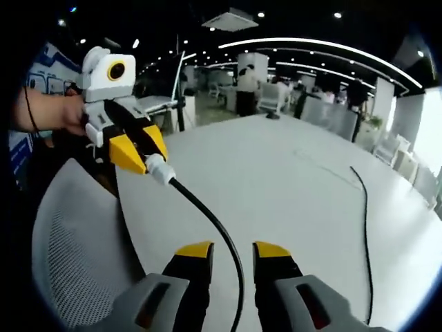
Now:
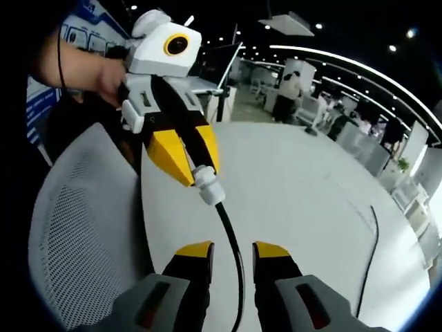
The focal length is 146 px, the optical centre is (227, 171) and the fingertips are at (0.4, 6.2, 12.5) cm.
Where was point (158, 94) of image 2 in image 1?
[110, 112]
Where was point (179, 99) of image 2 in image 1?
[127, 112]
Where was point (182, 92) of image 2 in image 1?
[130, 107]
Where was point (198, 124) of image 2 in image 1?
[144, 126]
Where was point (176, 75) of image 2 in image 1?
[123, 95]
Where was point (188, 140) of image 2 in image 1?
[138, 139]
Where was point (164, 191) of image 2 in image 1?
[141, 205]
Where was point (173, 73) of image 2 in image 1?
[119, 94]
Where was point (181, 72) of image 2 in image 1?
[126, 91]
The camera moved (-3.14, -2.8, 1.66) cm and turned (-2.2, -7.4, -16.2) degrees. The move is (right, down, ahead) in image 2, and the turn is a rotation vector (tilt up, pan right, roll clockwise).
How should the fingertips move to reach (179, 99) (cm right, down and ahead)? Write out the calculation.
Same point in image 1: (127, 112)
Lens distortion: too large to triangulate
Depth ≈ 13.3 cm
Right of the camera ≈ -5.0 cm
Down from the camera ≈ -7.4 cm
From the fingertips = (right, down, depth) - fingertips = (-5.0, -7.4, 13.3) - (0.4, 6.2, 12.5) = (-5.4, -13.6, 0.8) cm
If I closed now, would that point be between the fingertips? no
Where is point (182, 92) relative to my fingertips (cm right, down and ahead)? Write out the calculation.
Same point in image 1: (130, 107)
Lens distortion: too large to triangulate
Depth ≈ 13.9 cm
Right of the camera ≈ -4.9 cm
Down from the camera ≈ -8.7 cm
From the fingertips = (right, down, depth) - fingertips = (-4.9, -8.7, 13.9) - (0.4, 6.2, 12.5) = (-5.3, -14.9, 1.4) cm
If I closed now, would that point be between the fingertips? no
